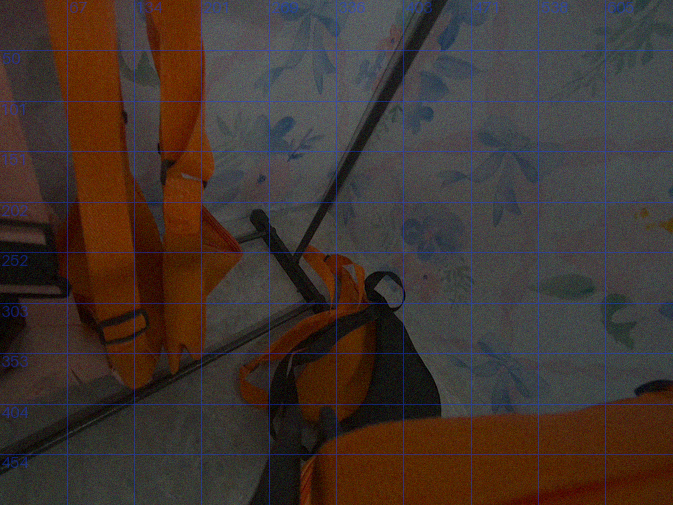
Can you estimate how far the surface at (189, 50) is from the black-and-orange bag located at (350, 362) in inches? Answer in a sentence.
The Euclidean distance from the black-and-orange bag located at (350, 362) to the surface at (189, 50) measures 18.1 in.
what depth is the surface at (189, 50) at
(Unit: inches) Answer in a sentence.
The distance from the camera to the surface at (189, 50) is 6.0 in.
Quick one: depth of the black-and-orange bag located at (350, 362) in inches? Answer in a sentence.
From the look of it, the black-and-orange bag located at (350, 362) is 19.6 in from the camera.
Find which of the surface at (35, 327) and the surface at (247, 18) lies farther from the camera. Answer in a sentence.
Of the surface at (35, 327) and the surface at (247, 18), the one farther from the camera is the surface at (247, 18).
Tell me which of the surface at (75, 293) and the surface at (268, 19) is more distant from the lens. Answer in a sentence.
Comparing the surface at (75, 293) with the surface at (268, 19), the object at greater depth is the surface at (268, 19).
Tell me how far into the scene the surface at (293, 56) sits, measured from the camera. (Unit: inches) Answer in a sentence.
The distance from the camera to the surface at (293, 56) is 18.2 in.
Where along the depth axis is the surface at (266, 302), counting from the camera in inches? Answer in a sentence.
The camera depth at the surface at (266, 302) is 20.5 in.
